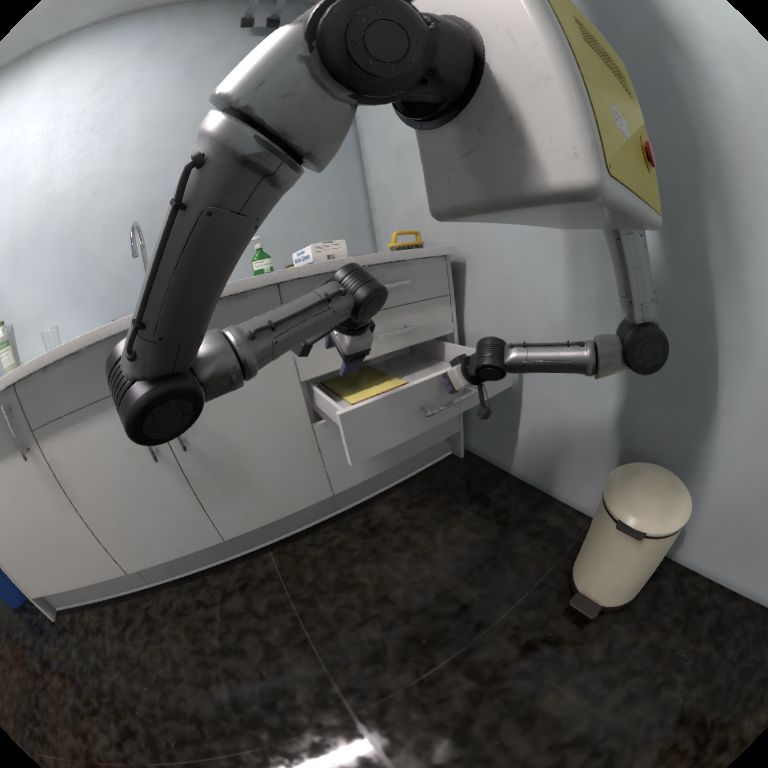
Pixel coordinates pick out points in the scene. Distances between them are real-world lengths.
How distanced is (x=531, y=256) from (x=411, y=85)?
80.5 cm

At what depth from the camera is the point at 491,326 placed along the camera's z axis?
1.060 metres

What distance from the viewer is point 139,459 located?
662mm

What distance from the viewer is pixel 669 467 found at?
586 mm

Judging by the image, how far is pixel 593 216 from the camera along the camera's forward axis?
8.59 inches

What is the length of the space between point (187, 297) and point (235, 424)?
0.675m

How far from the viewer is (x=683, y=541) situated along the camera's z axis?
0.541 m

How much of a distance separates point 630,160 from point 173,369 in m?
0.462

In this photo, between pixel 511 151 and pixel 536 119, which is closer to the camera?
pixel 536 119

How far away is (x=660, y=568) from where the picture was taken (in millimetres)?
571

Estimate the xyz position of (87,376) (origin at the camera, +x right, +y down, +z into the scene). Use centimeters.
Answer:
(-76.6, -1.9, 54.0)

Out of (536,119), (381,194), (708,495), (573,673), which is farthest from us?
(381,194)

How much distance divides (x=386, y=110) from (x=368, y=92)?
1370mm

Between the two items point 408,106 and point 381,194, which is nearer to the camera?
point 408,106

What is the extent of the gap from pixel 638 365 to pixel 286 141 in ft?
2.038

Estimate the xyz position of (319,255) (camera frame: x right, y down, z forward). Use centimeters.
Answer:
(-19.5, -38.9, 87.0)

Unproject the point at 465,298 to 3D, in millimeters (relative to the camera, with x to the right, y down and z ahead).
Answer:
(310, -325, 1123)

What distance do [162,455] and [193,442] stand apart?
0.106 m

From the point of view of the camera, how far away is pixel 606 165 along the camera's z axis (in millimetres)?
131

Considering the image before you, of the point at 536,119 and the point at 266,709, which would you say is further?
the point at 266,709

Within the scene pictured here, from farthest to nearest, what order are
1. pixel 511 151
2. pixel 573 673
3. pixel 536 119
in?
pixel 573 673 > pixel 511 151 > pixel 536 119

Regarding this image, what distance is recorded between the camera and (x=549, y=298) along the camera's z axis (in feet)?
2.677

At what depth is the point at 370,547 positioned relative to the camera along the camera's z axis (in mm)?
973
